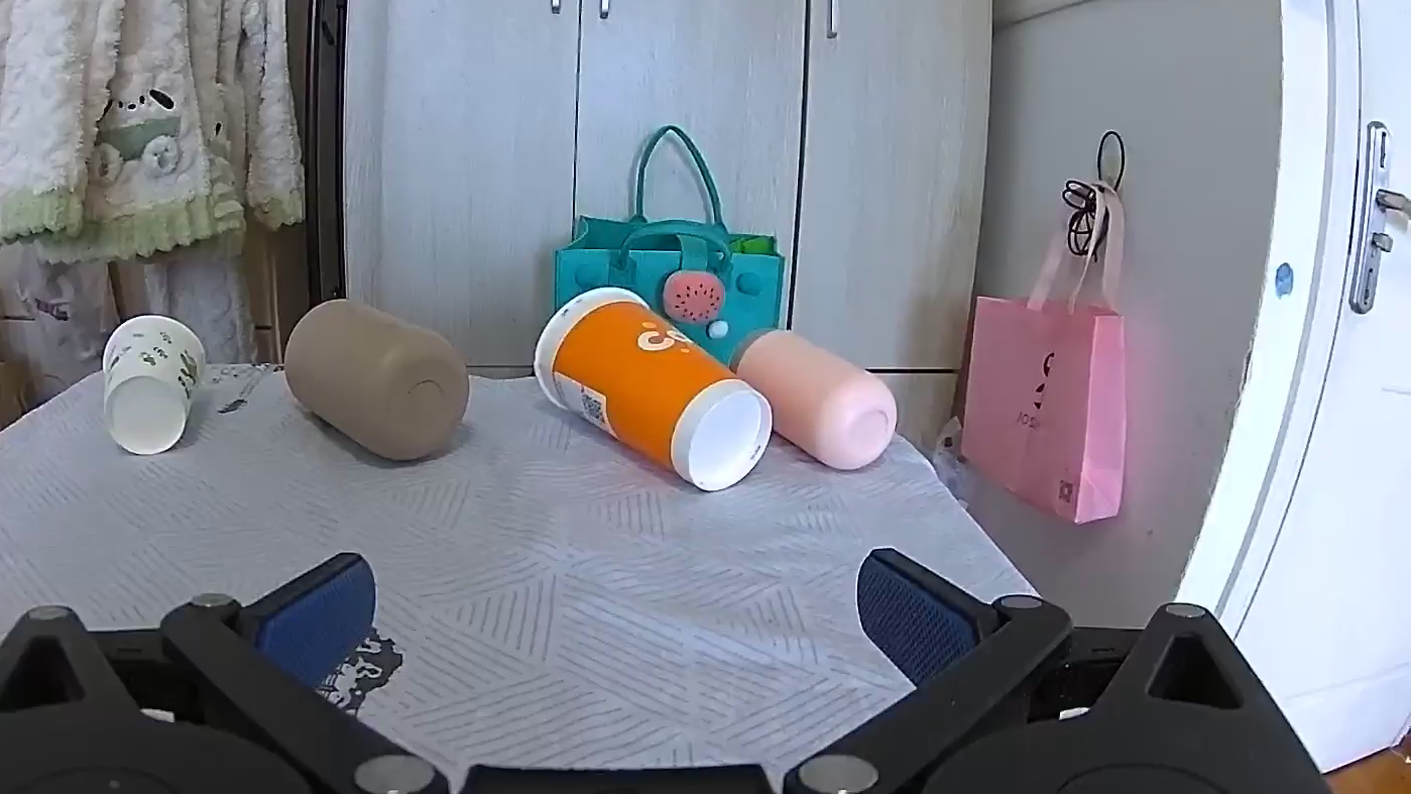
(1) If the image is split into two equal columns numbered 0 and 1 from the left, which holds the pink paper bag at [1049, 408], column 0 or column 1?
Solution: column 1
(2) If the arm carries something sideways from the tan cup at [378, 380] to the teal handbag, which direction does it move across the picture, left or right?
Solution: right
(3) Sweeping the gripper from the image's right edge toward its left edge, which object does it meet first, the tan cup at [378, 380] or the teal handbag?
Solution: the teal handbag
